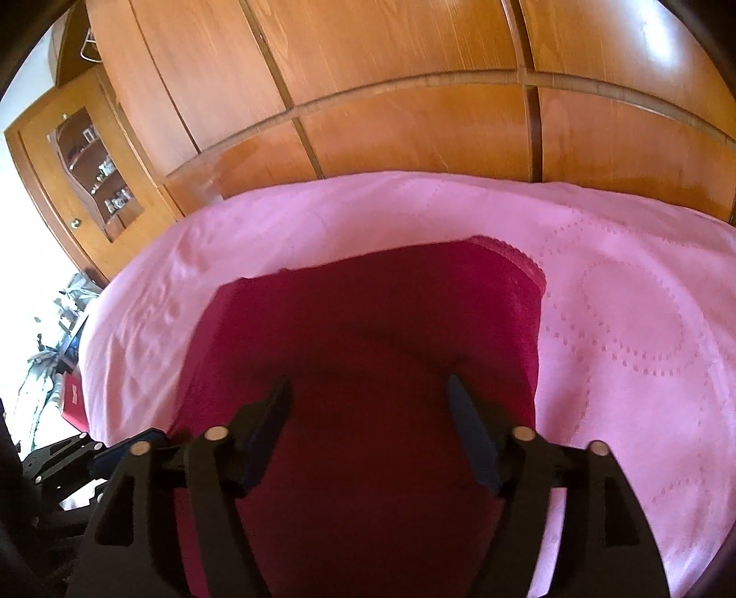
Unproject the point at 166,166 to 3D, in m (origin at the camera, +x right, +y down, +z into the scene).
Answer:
(-0.667, -0.456, 0.657)

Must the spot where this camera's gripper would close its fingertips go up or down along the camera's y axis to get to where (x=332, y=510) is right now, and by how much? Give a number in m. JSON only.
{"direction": "down", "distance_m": 0.042}

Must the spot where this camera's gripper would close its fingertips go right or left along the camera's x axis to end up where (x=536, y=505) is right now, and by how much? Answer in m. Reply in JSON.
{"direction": "right", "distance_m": 0.037}

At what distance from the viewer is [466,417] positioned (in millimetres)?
89

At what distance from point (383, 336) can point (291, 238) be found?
198 mm

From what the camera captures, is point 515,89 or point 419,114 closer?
point 515,89

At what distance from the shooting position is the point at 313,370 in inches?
5.09

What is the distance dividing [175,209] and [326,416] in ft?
3.62

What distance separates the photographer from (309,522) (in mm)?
85

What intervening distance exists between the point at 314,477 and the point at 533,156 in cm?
39.3

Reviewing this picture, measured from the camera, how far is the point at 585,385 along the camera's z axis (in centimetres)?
11.1

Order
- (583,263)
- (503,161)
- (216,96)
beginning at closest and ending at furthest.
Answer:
(583,263) < (503,161) < (216,96)

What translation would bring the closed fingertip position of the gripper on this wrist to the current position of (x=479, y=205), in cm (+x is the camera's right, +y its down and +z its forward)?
(9.8, -12.8, 10.3)

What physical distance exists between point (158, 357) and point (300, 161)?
1.378ft

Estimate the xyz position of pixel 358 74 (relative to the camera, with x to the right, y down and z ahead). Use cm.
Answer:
(-1.7, -32.8, 29.8)

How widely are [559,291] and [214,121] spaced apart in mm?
705

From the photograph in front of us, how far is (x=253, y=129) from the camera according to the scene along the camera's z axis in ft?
1.49

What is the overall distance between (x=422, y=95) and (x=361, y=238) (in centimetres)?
23.3

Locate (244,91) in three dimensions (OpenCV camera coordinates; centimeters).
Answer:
(-24.1, -41.0, 38.0)

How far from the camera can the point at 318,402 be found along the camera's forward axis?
11.9 cm

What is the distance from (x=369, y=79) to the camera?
29.9 cm

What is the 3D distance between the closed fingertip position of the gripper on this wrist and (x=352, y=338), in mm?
24

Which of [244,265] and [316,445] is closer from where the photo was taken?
[316,445]

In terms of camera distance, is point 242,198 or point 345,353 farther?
point 242,198

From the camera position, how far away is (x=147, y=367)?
244 millimetres

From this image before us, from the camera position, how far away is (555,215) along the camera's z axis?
19.1 cm

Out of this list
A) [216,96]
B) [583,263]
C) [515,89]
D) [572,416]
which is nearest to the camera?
[572,416]
